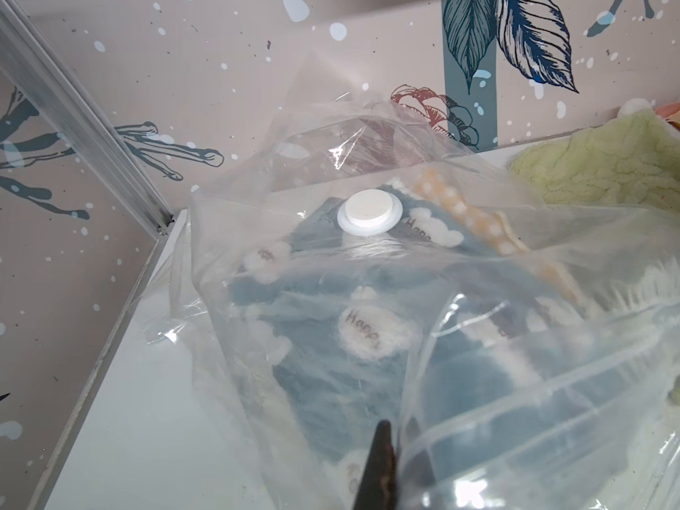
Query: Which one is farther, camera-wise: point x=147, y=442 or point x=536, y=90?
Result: Point x=536, y=90 is the more distant one.
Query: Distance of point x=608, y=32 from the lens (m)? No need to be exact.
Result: Maybe 0.46m.
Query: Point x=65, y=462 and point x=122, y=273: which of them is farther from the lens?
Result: Point x=122, y=273 is the farther one.
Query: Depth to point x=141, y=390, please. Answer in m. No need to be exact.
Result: Approximately 0.45m.
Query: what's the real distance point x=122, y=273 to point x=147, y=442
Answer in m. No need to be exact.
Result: Just about 0.31m.
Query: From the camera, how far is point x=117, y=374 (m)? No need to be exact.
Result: Its depth is about 0.47m.
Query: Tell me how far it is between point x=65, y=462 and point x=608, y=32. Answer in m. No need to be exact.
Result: Close to 0.87m.
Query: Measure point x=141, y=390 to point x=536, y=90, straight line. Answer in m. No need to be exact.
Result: 0.69m or so.
